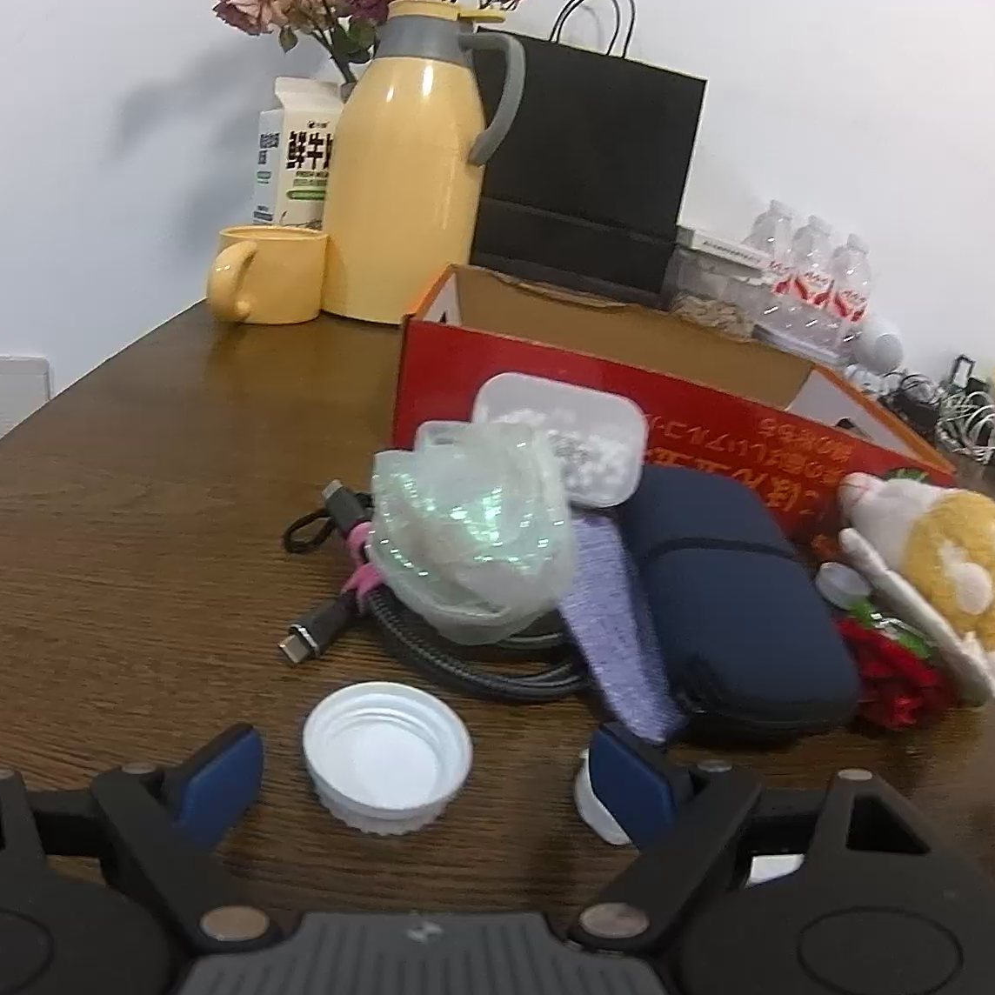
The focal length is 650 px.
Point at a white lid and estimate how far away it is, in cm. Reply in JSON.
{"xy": [386, 757], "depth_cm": 16.1}
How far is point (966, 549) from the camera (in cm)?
20.0
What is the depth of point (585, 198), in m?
0.598
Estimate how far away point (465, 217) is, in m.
0.519
